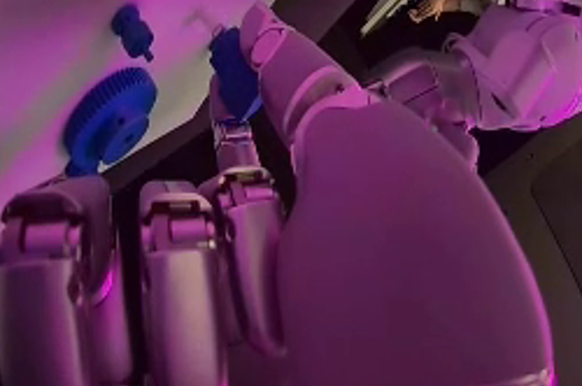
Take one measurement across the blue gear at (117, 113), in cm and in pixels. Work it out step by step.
Physical size ≈ 6.4 cm
Opposite edges: (68, 163), (152, 79)
Size in the image = √((152 − 68)² + (163 − 79)²) = 119 px
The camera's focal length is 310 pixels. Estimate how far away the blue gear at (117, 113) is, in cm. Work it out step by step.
Distance = focal length × physical size / size in the image = 310 × 6.4 / 119 = 16.7 cm
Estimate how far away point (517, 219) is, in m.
1.730
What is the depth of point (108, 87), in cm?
14.8
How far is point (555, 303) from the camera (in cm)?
118.2
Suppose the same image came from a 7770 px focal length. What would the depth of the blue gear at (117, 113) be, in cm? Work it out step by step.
Distance = focal length × physical size / size in the image = 7770 × 6.4 / 119 = 417.9 cm
